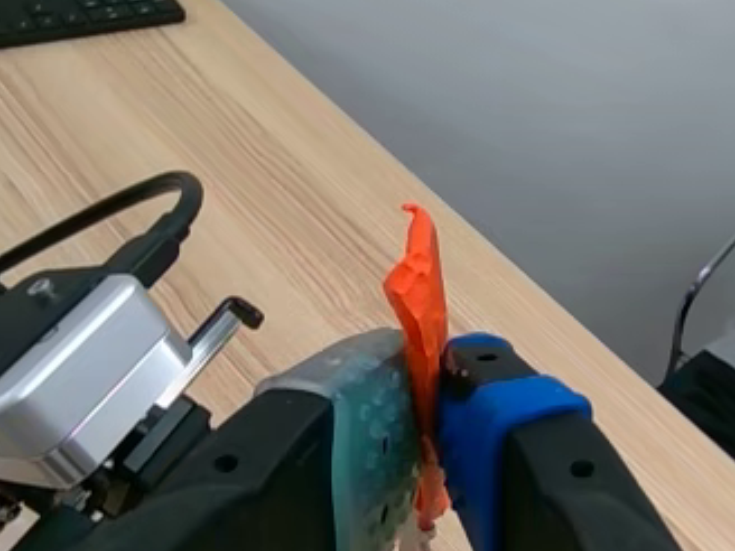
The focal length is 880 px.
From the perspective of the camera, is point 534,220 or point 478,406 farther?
point 534,220

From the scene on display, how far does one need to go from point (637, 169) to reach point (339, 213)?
1.551 ft

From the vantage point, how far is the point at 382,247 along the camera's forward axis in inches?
24.80

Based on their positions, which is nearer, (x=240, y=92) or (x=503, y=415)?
(x=503, y=415)

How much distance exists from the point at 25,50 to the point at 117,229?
0.216 metres

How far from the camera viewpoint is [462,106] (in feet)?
3.160

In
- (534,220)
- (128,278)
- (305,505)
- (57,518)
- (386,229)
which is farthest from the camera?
(534,220)

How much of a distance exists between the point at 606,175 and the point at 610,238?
94mm

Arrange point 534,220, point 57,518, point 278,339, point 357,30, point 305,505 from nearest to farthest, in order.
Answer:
point 305,505 → point 57,518 → point 278,339 → point 357,30 → point 534,220

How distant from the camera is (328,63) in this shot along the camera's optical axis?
954 millimetres

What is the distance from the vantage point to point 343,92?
0.974m

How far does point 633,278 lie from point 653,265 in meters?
0.033

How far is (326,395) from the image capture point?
4.06 inches

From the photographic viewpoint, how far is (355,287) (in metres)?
0.596

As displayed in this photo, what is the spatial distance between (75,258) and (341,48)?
44.7 cm

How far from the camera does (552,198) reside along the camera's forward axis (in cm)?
102.6

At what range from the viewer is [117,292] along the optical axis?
200mm

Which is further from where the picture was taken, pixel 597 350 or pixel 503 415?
pixel 597 350

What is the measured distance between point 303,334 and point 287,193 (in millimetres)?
136

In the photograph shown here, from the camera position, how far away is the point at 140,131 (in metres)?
0.685

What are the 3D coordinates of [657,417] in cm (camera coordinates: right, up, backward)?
(18.7, -9.2, -54.6)

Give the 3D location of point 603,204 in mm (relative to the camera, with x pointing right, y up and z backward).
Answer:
(278, 84, -1020)

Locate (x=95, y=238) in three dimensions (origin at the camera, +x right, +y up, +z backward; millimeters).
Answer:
(-171, 22, -600)
